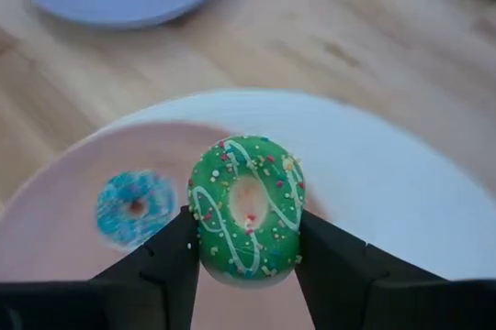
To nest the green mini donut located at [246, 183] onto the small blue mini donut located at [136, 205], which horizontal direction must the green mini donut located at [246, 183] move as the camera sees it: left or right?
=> left
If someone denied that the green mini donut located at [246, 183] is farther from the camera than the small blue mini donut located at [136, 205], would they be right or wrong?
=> right
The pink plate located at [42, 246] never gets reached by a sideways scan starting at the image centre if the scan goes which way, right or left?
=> right
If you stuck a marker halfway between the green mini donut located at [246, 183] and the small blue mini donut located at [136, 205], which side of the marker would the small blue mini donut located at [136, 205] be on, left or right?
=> left
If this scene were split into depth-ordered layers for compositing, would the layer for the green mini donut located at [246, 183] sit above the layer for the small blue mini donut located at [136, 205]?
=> yes
